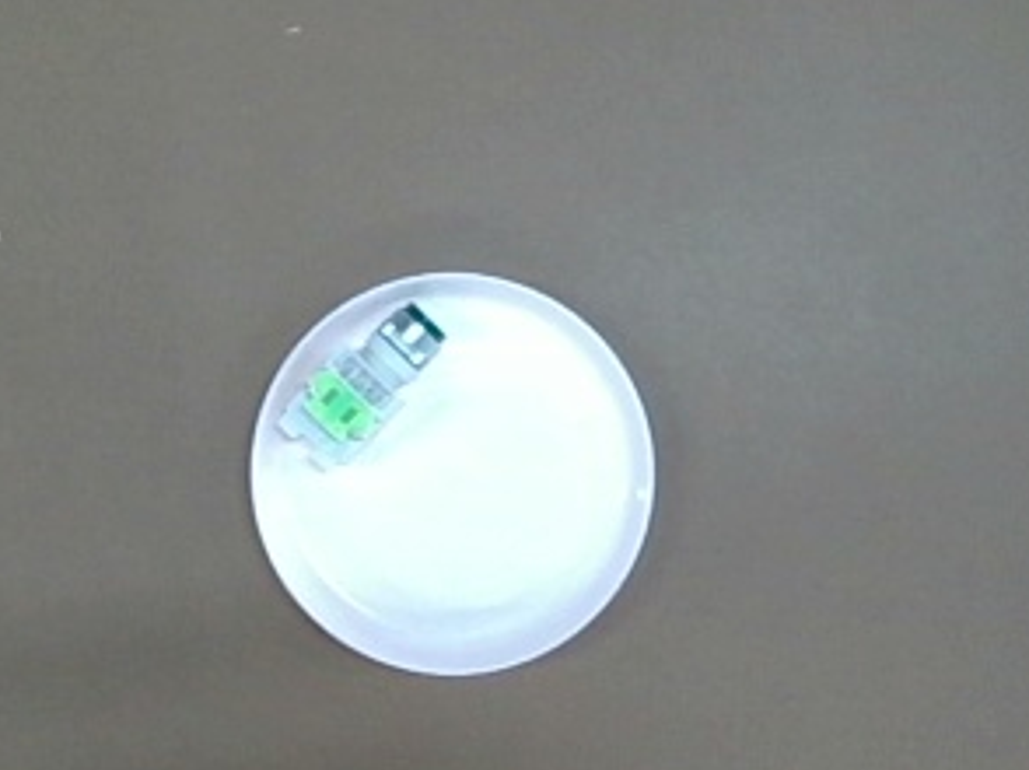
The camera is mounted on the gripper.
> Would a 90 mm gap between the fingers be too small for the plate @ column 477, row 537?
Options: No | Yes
Yes
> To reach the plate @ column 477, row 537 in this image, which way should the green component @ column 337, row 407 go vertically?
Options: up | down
down
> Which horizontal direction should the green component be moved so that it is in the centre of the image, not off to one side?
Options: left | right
right
